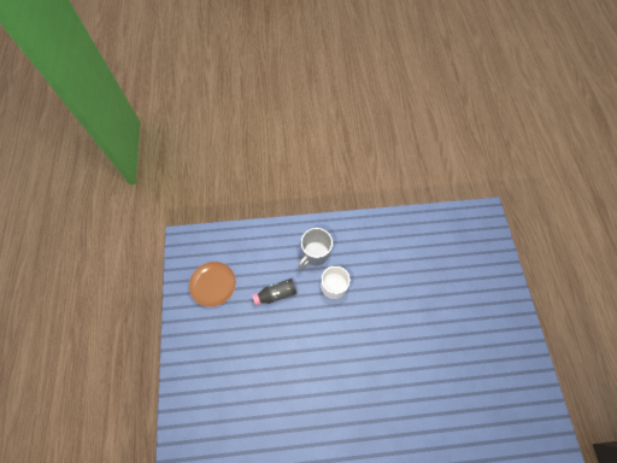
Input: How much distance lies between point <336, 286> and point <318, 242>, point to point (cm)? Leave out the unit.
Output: 15.0
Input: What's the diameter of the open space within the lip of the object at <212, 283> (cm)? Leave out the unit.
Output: 13.4
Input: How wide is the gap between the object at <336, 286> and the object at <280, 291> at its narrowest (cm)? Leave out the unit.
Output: 7.4
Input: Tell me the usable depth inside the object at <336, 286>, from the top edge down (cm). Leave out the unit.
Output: 6.4
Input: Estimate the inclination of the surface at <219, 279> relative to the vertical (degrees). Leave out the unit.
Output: 90
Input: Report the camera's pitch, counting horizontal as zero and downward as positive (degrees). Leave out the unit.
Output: 67
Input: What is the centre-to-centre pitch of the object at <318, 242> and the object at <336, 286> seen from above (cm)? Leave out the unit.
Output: 11.7
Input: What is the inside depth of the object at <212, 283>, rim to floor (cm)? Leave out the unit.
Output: 1.3
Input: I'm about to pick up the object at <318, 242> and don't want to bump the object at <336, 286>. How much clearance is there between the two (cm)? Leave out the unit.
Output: 3.3
